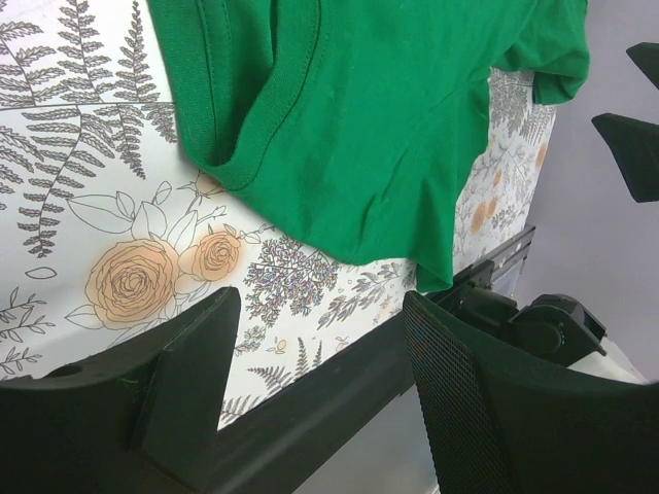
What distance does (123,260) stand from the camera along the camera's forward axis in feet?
0.536

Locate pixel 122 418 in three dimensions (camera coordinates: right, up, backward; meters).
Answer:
(-0.033, -0.028, -0.066)

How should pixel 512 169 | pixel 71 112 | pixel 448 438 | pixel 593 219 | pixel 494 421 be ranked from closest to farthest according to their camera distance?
pixel 494 421, pixel 448 438, pixel 71 112, pixel 512 169, pixel 593 219

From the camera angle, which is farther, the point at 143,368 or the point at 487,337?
the point at 487,337

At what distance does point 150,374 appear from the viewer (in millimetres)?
78

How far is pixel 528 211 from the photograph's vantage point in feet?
2.280

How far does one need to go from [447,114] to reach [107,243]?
10.55 inches

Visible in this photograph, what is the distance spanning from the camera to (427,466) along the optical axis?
699mm

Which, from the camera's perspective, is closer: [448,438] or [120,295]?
[448,438]

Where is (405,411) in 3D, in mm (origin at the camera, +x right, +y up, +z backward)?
(104, -199, -500)

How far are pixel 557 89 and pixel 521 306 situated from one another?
1.385 feet

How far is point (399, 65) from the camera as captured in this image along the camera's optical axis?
0.255 meters

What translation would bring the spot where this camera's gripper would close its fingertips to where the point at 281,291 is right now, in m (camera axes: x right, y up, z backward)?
(-0.023, -0.007, -0.096)

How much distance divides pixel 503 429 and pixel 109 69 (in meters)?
0.156

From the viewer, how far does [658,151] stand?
28.4cm

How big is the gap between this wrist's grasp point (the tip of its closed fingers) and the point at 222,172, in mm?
66

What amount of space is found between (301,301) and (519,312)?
0.308 m

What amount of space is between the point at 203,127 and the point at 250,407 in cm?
17.7

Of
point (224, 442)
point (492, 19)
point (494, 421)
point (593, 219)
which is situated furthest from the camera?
point (593, 219)

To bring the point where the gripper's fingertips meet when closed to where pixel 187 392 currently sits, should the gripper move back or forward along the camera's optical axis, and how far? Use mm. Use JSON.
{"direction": "back", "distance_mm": 52}

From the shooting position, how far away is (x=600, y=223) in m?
0.633

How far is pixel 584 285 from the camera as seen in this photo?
26.62 inches

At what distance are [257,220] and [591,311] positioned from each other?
0.689 meters

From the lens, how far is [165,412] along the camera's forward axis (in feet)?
0.277

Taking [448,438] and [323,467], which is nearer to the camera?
[448,438]

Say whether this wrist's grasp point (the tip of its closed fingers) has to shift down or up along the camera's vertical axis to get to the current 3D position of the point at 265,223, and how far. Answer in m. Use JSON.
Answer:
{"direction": "up", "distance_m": 0.032}

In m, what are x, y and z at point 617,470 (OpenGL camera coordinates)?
(0.034, -0.026, -0.046)
